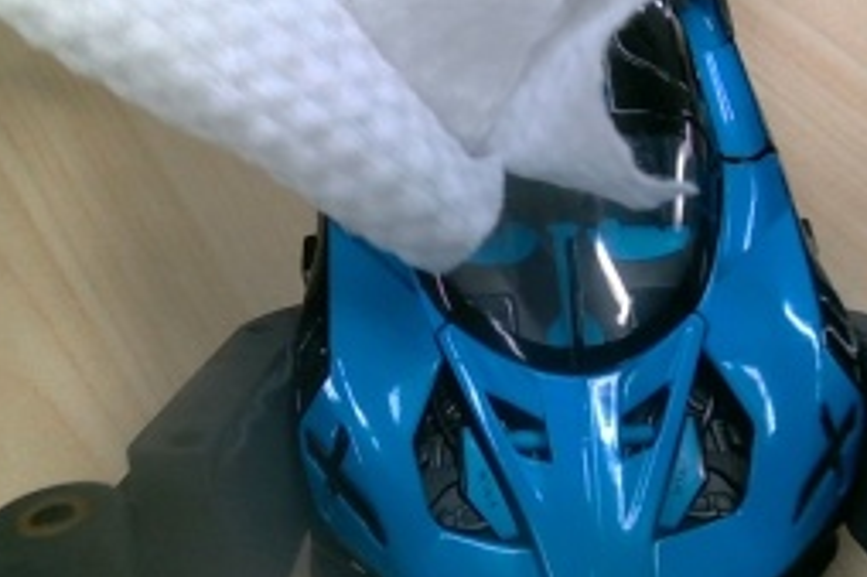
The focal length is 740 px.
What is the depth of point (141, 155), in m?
0.135
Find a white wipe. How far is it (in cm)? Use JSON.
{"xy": [267, 35], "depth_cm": 5.7}
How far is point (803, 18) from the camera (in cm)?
15.3
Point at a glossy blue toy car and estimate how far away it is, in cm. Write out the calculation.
Location: (581, 401)
Edges: (302, 407), (806, 234)
Span in pixels = sqrt((806 - 302)**2 + (407 - 234)**2) = 533 px
Physical span ~ 5.7 cm
Depth = focal length * physical span / span in pixels = 740 * 5.7 / 533 = 7.9 cm
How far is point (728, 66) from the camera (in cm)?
9.4
